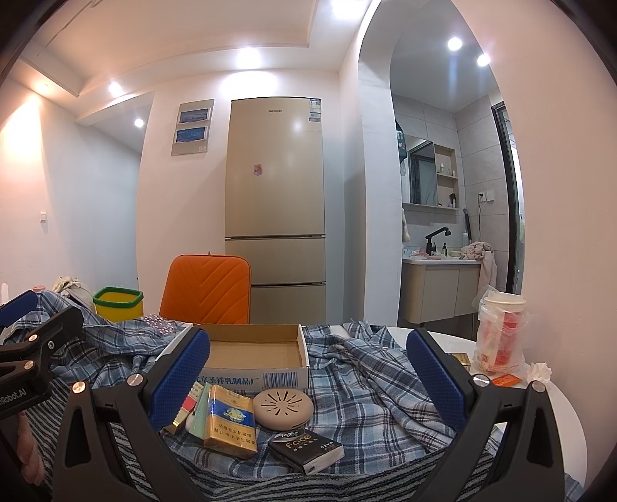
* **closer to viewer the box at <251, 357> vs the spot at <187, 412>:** spot at <187, 412>
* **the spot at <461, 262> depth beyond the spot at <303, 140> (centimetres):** 22.6
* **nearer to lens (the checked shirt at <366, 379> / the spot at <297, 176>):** checked shirt at <366, 379>
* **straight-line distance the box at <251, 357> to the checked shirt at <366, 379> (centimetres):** 21.4
